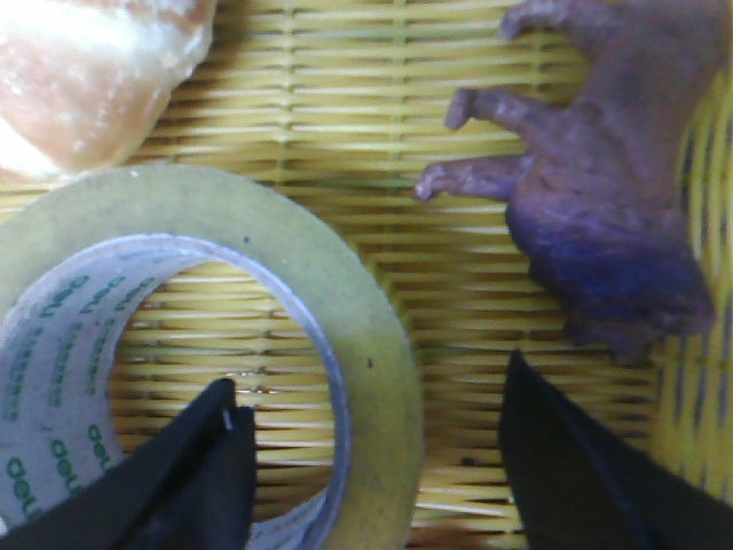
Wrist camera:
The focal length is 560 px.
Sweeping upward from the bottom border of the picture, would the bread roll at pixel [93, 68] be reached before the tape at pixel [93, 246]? no
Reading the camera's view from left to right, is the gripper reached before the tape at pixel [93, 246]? no
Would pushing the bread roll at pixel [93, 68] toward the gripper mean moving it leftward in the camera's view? no
